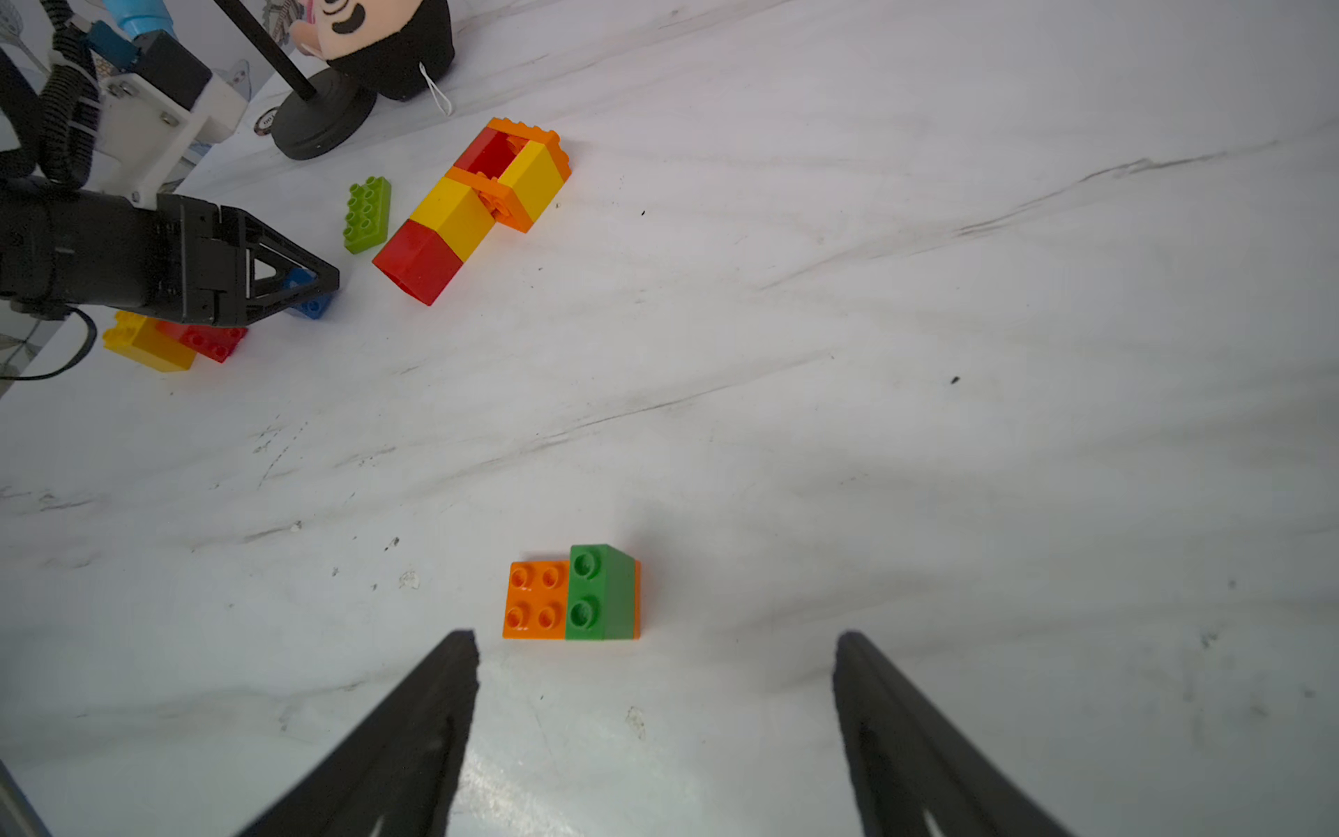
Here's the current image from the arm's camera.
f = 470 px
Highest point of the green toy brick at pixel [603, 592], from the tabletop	5.2 cm.
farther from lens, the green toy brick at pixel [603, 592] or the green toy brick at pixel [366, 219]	The green toy brick at pixel [366, 219].
